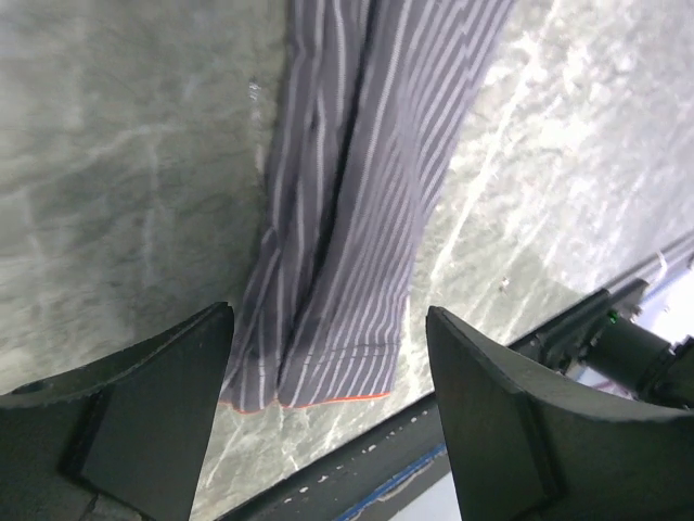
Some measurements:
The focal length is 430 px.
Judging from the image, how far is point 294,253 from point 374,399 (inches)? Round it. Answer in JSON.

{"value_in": 6}

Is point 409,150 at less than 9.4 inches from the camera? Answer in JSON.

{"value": true}

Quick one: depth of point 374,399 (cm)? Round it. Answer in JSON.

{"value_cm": 26}

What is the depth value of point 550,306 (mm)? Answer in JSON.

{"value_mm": 361}

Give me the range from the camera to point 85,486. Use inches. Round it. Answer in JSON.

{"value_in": 3}

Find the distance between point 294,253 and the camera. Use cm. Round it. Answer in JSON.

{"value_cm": 15}

